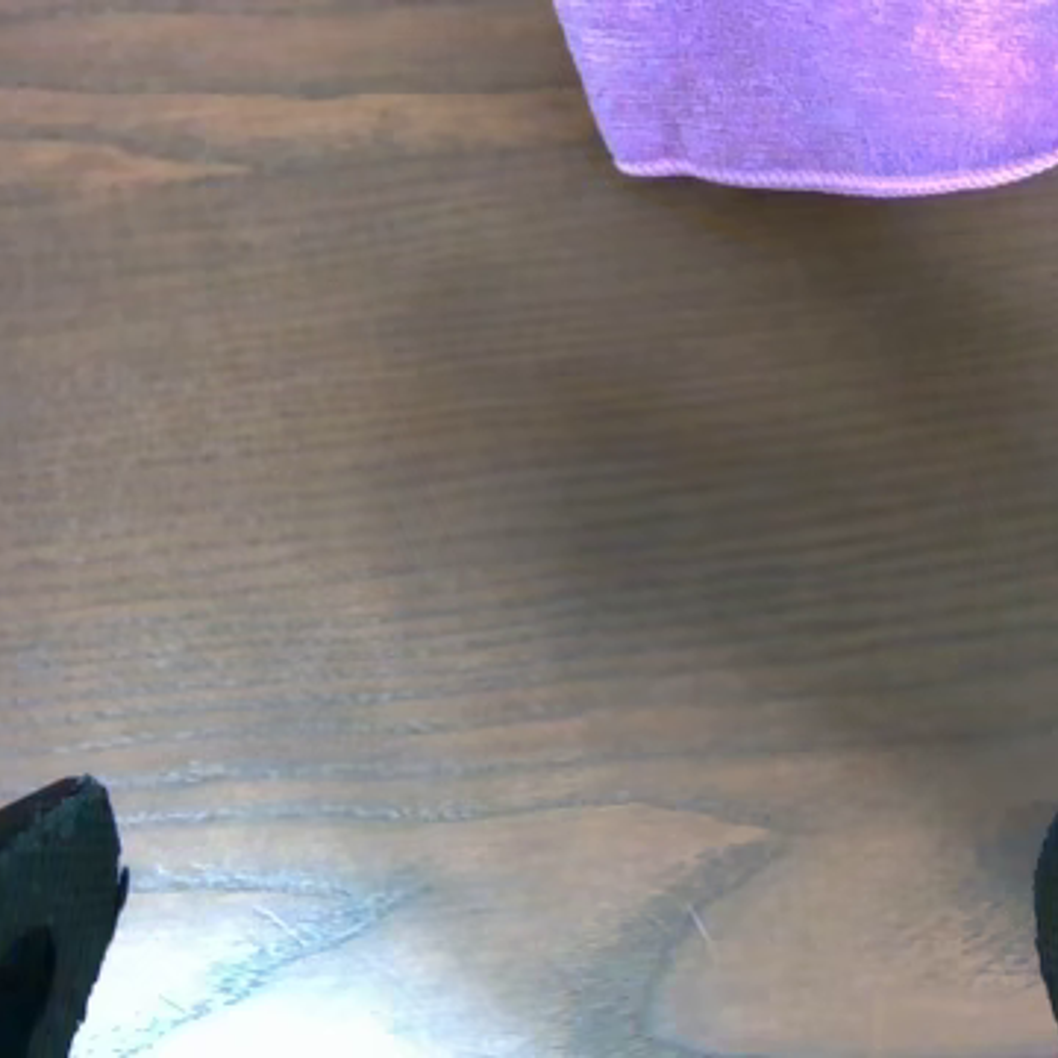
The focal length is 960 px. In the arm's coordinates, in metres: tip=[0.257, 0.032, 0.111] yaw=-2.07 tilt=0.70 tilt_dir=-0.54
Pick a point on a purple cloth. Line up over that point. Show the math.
Purple cloth: pixel (853, 98)
Where the gripper would land: (557, 825)
Gap right in the image ≈ 0.070 m
Gap up in the image ≈ 0.174 m
Image right, in the arm's axes = (cos(yaw), sin(yaw)) = (cos(-2.07), sin(-2.07)) = (-0.479, -0.878)
Image up, in the arm's axes = (-sin(yaw), cos(yaw)) = (0.878, -0.479)
Move = gap right · image right + gap up · image up = 0.070 · (-0.479, -0.878) + 0.174 · (0.878, -0.479) = (0.119, -0.145) m
Target = tip + move = (0.257, 0.032) + (0.119, -0.145) = (0.376, -0.113) m
Distance to move = √(0.119² + (-0.145)²) = 0.188 m
Lined up before the move (within 0.02 m)? 0.188 ≥ 0.02, so no
